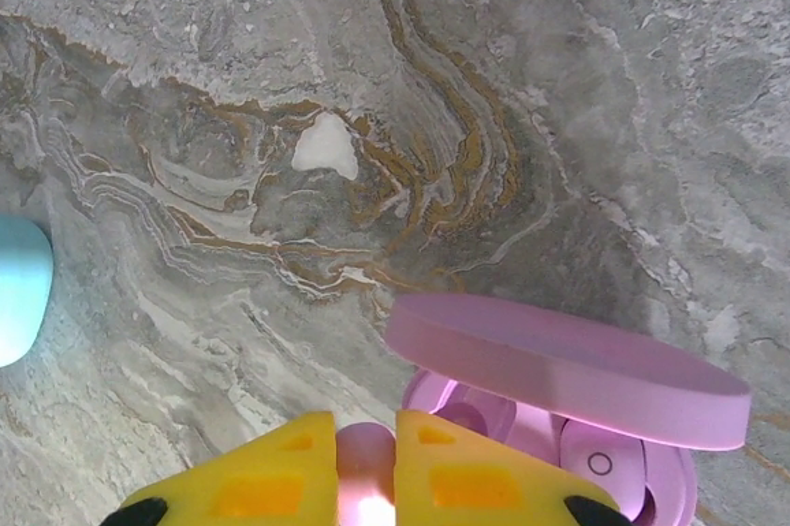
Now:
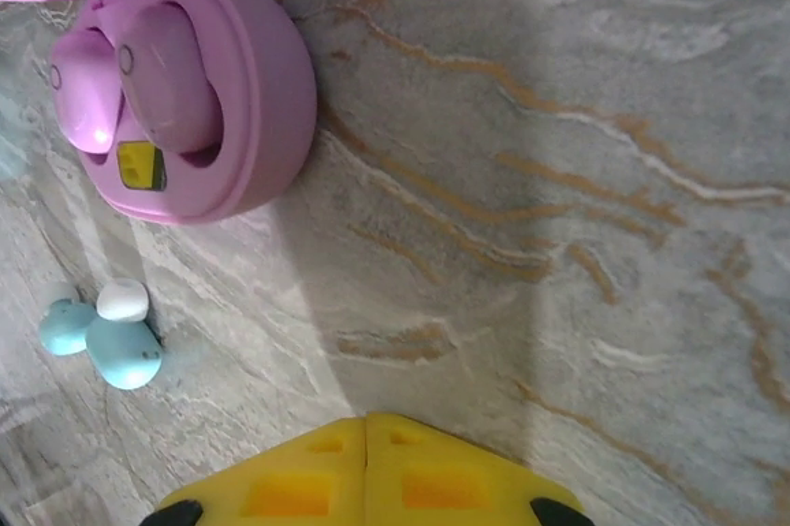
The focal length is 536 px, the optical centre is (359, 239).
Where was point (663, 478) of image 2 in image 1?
out of view
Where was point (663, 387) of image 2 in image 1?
out of view
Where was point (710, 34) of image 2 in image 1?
out of view
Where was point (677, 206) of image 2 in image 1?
out of view
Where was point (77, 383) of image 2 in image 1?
out of view
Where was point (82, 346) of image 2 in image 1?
out of view
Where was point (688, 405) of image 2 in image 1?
out of view
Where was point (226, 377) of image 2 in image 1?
out of view
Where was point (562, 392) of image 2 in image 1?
out of view
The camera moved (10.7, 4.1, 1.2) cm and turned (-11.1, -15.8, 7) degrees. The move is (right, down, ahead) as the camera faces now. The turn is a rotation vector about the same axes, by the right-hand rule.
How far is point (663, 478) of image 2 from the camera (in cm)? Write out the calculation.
In image 1: out of view, so can't triangulate
Estimated depth ~ 6.4 cm
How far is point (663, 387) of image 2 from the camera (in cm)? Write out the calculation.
In image 1: out of view, so can't triangulate
Estimated depth ~ 6.2 cm
